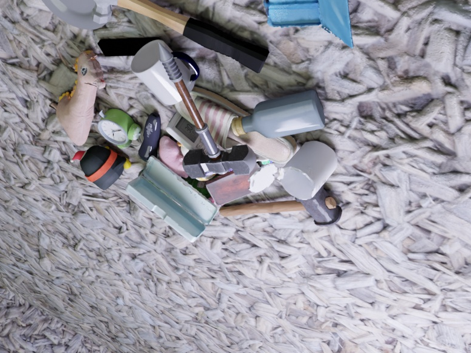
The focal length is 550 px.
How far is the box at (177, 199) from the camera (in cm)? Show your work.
Edge pixels: (139, 173), (207, 225)
Actual span parallel to the image plane ≈ 18.9 cm
Apparent span = √((207 - 139)² + (225 - 173)²) = 86 px
Depth = focal length · actual span / apparent span = 550 · 18.9 / 86 = 120.9 cm
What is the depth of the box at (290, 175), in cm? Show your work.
Edge pixels: (252, 192), (330, 147)
Actual span parallel to the image plane ≈ 16.8 cm
Apparent span = √((330 - 252)² + (192 - 147)²) = 90 px
Depth = focal length · actual span / apparent span = 550 · 16.8 / 90 = 102.7 cm
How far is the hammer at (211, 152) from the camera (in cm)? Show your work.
Edge pixels: (158, 45), (257, 166)
Actual span parallel to the image plane ≈ 28.7 cm
Apparent span = √((257 - 158)² + (166 - 45)²) = 156 px
Depth = focal length · actual span / apparent span = 550 · 28.7 / 156 = 101.2 cm
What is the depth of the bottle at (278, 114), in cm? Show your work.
Edge pixels: (232, 126), (323, 107)
Actual span parallel to the image plane ≈ 16.6 cm
Apparent span = √((323 - 232)² + (126 - 107)²) = 93 px
Depth = focal length · actual span / apparent span = 550 · 16.6 / 93 = 98.2 cm
